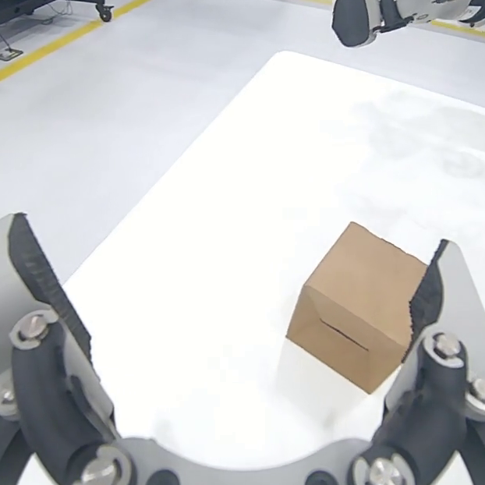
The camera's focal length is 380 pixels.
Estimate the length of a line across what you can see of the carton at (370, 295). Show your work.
Real size ≈ 10.7 cm
Opposite edges: (325, 364), (401, 250)
Apparent size = √((401 - 325)² + (364 - 250)²) = 137 px
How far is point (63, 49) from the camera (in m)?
2.002
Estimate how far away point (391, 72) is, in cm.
209.3
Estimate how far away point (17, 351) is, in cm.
7.6
